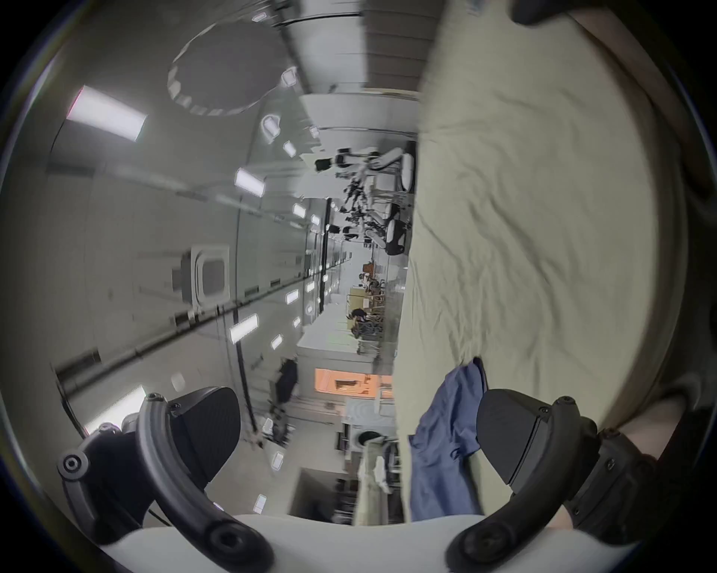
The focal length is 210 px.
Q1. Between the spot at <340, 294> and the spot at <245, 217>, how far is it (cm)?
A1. 506.3

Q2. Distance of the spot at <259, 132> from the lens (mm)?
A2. 6165

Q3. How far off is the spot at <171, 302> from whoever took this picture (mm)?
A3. 3855

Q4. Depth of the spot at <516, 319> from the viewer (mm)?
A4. 246

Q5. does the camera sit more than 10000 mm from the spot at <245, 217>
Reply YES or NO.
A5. NO

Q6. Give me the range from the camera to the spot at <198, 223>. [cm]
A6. 450.4

